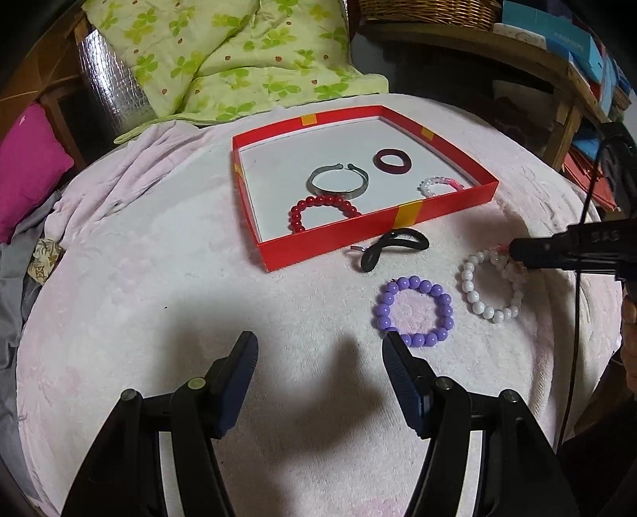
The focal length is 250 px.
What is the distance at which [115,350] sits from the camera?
0.166 metres

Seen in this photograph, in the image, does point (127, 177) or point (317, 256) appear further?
point (127, 177)

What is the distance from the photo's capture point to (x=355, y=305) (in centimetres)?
17.3

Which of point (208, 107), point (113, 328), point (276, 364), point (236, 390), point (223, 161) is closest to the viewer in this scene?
point (236, 390)

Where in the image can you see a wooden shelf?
(517, 52)

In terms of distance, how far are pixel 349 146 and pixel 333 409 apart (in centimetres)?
30.9

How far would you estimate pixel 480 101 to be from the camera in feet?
1.808

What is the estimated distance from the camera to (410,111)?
42.1 centimetres

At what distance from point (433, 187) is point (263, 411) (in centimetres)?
26.4

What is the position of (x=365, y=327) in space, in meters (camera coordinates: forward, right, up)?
(0.163, 0.032, -0.037)

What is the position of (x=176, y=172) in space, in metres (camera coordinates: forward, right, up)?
(0.378, -0.269, 0.190)

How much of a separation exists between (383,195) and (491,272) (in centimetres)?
12.7

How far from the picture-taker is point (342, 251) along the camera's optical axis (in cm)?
20.1

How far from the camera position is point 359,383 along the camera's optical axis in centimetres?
14.1

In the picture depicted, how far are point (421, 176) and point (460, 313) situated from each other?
0.172 m

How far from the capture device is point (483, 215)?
0.707 ft

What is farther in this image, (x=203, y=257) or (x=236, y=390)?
(x=203, y=257)

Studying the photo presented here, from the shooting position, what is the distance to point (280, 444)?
0.403 ft

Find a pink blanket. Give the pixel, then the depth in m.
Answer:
[167,286], 0.205 m
